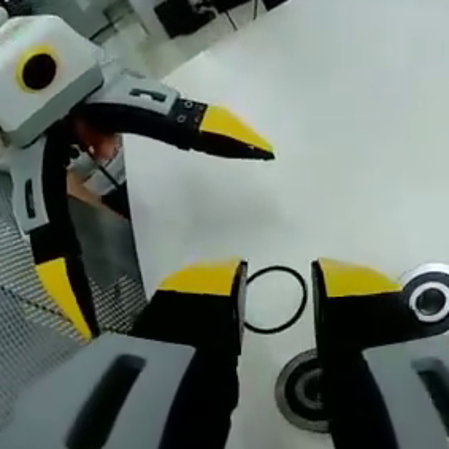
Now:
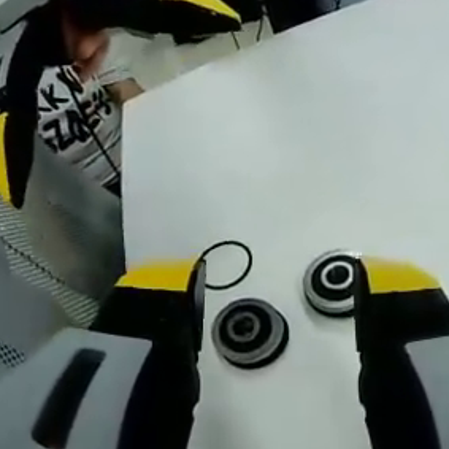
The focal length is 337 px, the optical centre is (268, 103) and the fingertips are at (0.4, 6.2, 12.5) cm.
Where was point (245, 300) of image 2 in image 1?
[310, 352]
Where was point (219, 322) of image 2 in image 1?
[284, 381]
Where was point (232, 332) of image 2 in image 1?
[302, 395]
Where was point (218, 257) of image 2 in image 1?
[267, 288]
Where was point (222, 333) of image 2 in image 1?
[289, 395]
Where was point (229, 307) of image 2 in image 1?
[294, 361]
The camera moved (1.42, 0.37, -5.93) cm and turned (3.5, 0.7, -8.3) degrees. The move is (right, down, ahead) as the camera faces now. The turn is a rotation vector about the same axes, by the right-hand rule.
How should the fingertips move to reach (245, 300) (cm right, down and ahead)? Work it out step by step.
Same point in image 1: (310, 352)
Lens distortion: too large to triangulate
Depth by eye ≈ 17.1 cm
Right of the camera ≈ -1.4 cm
Down from the camera ≈ 11.4 cm
Offset = (right, down, depth) - fingertips = (-1.4, 11.4, 17.1) - (0.4, 6.2, 12.5) = (-1.8, 5.2, 4.6) cm
Would the fingertips close on that exact spot? no
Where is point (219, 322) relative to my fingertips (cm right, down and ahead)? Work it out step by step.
Same point in image 1: (284, 381)
Lens distortion: too large to triangulate
Depth by eye ≈ 15.9 cm
Right of the camera ≈ -2.8 cm
Down from the camera ≈ 12.3 cm
Offset = (right, down, depth) - fingertips = (-2.8, 12.3, 15.9) - (0.4, 6.2, 12.5) = (-3.2, 6.1, 3.4) cm
Would the fingertips close on that exact spot? no
